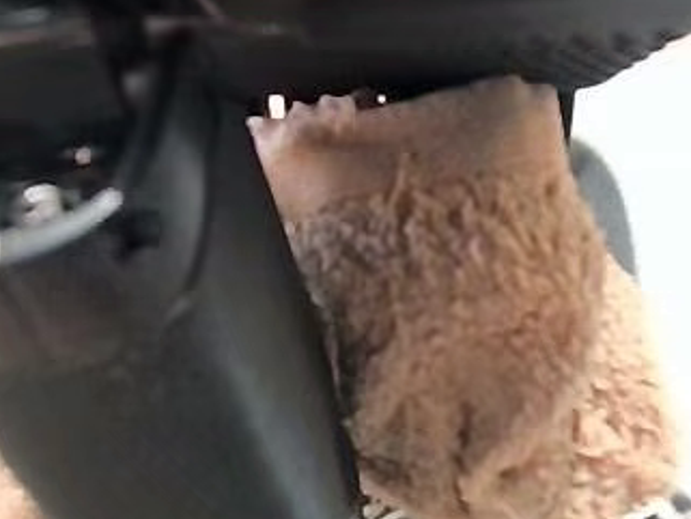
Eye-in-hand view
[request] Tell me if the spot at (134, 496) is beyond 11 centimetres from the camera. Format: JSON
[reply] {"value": false}
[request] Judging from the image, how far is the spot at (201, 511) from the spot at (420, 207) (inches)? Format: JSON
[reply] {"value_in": 2}
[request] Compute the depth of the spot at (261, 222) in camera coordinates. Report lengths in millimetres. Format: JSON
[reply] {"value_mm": 72}
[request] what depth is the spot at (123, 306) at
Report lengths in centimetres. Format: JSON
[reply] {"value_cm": 6}
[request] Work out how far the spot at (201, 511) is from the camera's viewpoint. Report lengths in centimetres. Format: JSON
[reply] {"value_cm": 7}
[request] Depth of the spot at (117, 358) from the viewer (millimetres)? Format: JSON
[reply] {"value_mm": 63}
